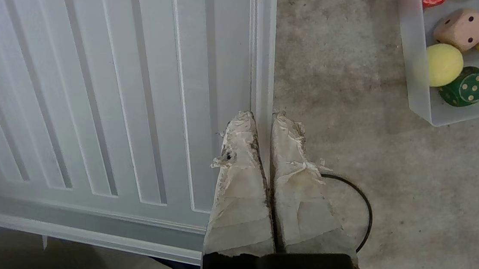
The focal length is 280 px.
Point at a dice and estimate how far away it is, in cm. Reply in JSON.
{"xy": [459, 30], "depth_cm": 40.9}
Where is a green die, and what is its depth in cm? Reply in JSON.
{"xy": [467, 89], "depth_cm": 42.9}
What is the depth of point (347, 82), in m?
0.48
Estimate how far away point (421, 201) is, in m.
0.54
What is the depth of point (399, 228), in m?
0.56
